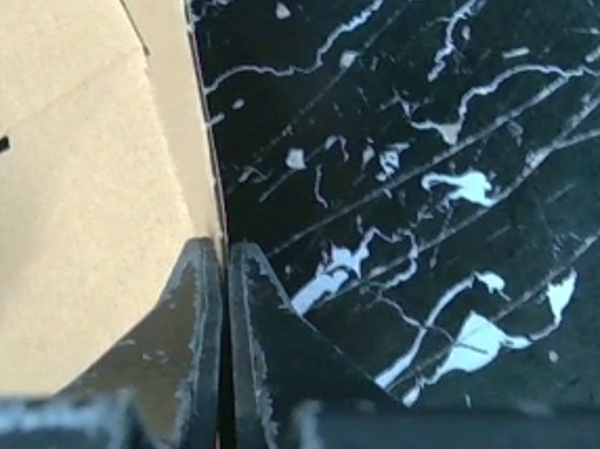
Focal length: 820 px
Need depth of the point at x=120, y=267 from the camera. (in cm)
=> Around 24.6 cm
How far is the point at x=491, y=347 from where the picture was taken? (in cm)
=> Around 26.2 cm
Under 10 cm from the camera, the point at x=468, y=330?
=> No
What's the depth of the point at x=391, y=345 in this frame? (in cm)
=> Around 26.7 cm
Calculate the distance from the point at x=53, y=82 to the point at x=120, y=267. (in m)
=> Around 0.059 m
